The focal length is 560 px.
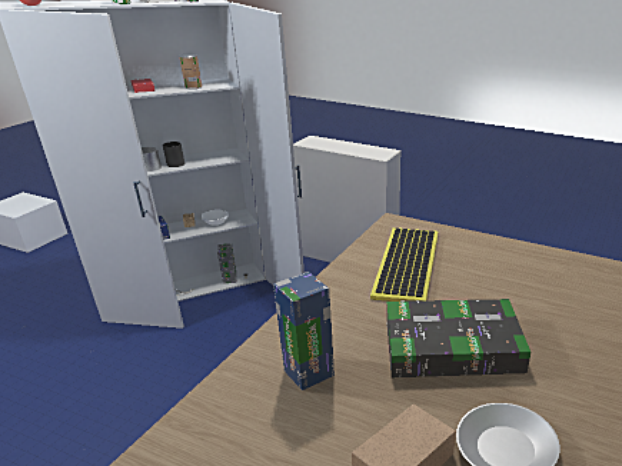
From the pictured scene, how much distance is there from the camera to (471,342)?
3.404 feet

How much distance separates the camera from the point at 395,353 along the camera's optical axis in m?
1.03

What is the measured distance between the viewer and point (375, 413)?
38.00 inches

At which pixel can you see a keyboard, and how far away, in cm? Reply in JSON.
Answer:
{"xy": [405, 266], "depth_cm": 139.2}

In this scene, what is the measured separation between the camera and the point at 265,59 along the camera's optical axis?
7.181 feet

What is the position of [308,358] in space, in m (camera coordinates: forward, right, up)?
(1.012, -0.003, -0.229)

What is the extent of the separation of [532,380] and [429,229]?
0.67 meters

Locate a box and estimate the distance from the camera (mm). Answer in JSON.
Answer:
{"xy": [402, 455], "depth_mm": 807}

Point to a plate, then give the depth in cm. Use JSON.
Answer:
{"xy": [508, 442], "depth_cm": 86.9}

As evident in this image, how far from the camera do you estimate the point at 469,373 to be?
40.53 inches

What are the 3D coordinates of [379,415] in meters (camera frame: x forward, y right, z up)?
(0.961, 0.122, -0.325)

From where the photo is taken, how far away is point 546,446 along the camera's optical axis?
2.757 ft

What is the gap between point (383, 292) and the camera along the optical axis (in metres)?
1.29

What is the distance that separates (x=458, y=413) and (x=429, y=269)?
0.49 metres

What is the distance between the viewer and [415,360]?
1023 millimetres
